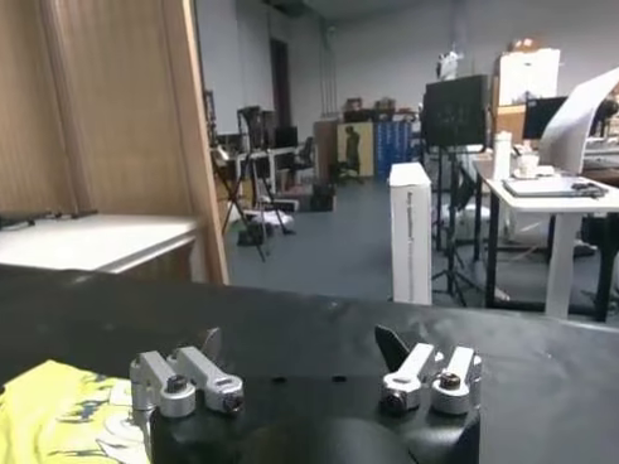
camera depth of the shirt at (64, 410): 0.38 metres
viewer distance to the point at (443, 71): 3.67 metres
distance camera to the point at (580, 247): 3.43 metres
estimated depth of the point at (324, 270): 3.24 metres
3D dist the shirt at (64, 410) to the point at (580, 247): 3.87 metres
